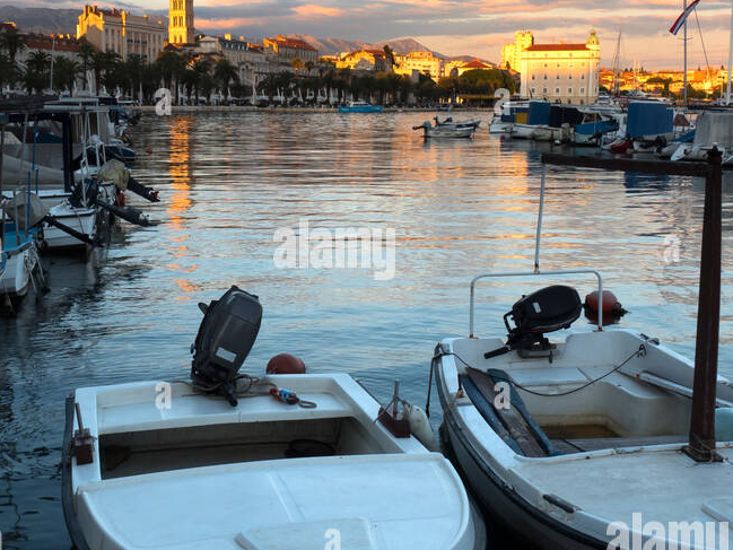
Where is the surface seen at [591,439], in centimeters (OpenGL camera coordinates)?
(211, -155, -962)

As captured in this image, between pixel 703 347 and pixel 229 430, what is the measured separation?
12.6ft

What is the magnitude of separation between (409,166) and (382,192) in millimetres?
16601

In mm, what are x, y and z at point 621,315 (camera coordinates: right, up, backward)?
(2893, -465, -11675)

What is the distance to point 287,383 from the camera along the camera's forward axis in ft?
29.6

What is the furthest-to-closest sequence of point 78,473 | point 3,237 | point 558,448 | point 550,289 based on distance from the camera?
point 3,237 → point 550,289 → point 558,448 → point 78,473

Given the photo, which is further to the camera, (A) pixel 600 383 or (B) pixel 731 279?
(B) pixel 731 279

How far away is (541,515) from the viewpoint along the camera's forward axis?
7.12 m

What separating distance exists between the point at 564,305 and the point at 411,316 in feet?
24.6

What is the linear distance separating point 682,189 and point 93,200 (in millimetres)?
32770

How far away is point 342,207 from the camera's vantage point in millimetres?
36101

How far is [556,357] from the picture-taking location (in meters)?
10.7

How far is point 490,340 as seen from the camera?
11.0 meters

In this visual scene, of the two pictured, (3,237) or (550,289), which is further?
(3,237)

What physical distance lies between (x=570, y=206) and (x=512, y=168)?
1965cm

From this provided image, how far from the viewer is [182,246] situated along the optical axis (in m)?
26.2

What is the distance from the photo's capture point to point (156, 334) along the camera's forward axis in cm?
1644

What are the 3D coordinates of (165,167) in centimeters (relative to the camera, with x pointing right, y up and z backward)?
(-1036, 551, -5243)

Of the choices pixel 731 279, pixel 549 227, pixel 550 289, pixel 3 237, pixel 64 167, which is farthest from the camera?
pixel 549 227

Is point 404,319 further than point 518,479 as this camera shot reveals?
Yes

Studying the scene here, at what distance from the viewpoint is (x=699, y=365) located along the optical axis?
7432mm

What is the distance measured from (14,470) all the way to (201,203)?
25.9 meters

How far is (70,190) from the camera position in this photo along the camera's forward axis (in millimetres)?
25827
